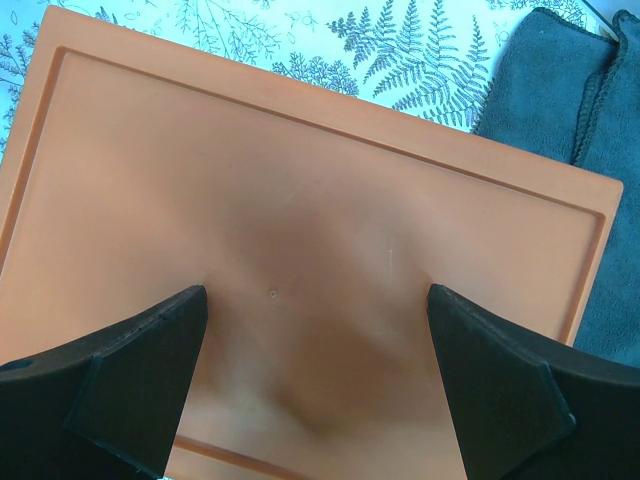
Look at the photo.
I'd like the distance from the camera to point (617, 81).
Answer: ~0.276 meters.
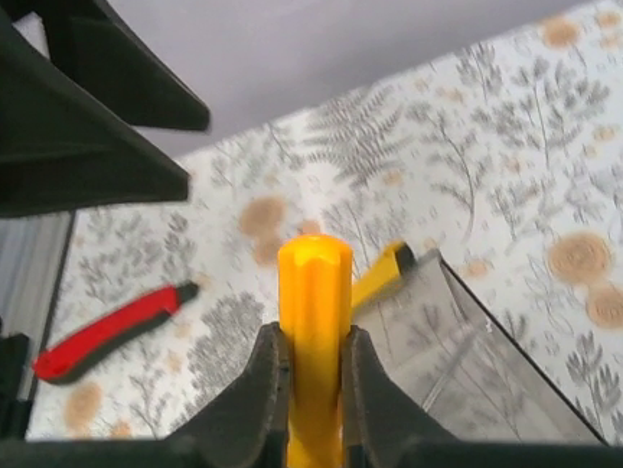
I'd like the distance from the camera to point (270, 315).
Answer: ~0.442 meters.
